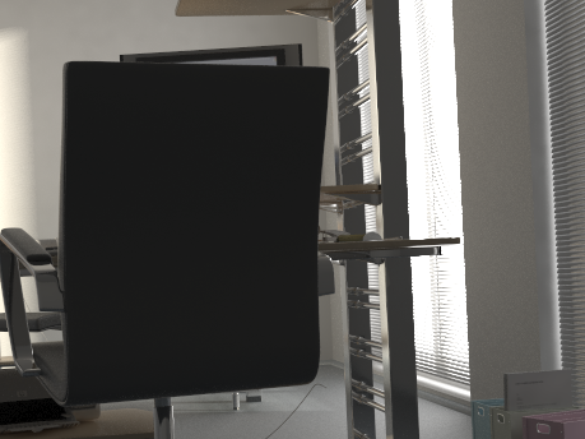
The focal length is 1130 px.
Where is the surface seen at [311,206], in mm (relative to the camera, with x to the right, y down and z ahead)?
(35, -25, 2123)

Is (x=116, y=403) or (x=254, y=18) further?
(x=254, y=18)

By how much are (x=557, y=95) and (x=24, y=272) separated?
2158 millimetres

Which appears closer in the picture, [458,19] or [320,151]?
[320,151]

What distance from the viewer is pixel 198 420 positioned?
5.10 meters

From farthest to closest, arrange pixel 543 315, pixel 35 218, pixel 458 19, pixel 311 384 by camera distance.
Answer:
pixel 35 218
pixel 311 384
pixel 458 19
pixel 543 315

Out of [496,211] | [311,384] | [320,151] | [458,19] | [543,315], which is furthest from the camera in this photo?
[311,384]

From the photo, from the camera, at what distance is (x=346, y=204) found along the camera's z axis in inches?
136

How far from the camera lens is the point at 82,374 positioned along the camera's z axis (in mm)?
1957

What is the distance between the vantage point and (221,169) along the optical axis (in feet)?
6.67

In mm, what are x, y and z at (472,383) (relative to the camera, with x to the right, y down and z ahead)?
(781, 714, 4927)

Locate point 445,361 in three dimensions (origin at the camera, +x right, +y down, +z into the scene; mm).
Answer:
(740, 690, 5486)

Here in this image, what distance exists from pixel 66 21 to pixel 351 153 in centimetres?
450

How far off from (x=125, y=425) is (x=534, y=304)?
6.04ft

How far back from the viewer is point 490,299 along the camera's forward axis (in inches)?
184

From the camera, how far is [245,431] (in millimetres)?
4683

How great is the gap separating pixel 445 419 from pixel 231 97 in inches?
122

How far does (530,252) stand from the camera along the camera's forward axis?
4.24m

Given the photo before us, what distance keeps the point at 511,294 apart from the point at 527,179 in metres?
0.48

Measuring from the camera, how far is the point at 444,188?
5.81m

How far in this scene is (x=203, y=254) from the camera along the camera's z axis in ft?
6.72

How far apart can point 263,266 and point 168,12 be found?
5.76m
